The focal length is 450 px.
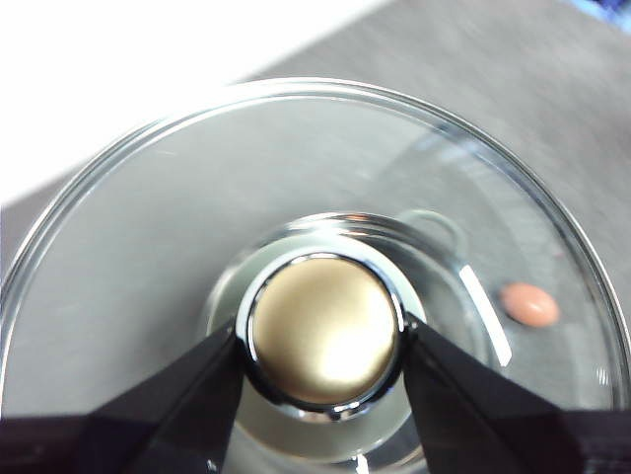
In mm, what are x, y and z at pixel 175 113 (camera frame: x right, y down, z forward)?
(-68, -58, 209)

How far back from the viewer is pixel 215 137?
2.212 ft

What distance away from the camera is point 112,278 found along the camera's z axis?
0.55m

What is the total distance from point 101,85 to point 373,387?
0.63 metres

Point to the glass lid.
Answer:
[147,257]

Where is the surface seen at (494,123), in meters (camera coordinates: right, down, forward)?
(0.260, -0.172, 0.681)

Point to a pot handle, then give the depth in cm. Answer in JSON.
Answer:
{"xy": [326, 331], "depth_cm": 10.7}

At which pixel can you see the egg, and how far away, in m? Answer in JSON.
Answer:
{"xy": [531, 305], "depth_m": 0.489}

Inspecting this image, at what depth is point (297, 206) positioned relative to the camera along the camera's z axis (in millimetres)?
593

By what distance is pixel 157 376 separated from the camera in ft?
0.31

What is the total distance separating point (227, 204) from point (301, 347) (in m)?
0.52

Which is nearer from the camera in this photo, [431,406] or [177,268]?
[431,406]

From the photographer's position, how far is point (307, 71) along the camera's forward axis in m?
0.76

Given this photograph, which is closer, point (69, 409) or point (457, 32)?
point (69, 409)

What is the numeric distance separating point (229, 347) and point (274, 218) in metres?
0.48

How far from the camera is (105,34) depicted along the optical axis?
560 mm

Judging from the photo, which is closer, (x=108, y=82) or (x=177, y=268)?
(x=177, y=268)

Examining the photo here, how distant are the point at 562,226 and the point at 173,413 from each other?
0.581ft

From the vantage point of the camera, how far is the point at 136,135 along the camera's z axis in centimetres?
19.9

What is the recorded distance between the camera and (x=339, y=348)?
105 millimetres
